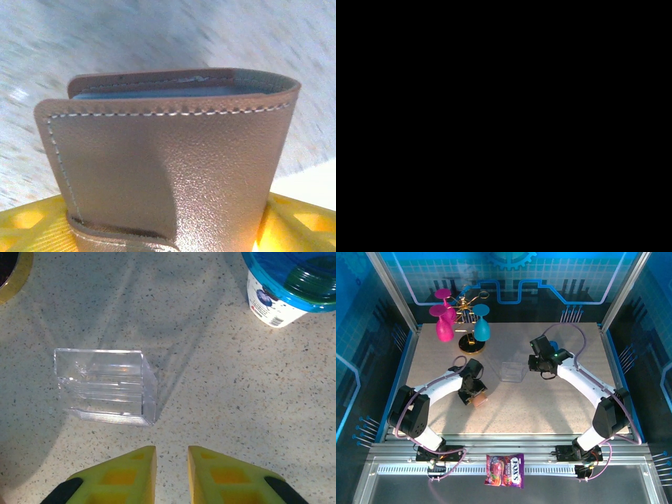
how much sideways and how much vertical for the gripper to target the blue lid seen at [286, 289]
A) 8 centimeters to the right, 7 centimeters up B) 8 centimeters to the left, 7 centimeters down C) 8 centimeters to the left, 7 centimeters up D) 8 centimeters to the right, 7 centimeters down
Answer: A) 8 centimeters to the right, 7 centimeters up
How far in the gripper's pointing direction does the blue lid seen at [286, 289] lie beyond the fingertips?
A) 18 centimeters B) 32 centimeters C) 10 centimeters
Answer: C) 10 centimeters
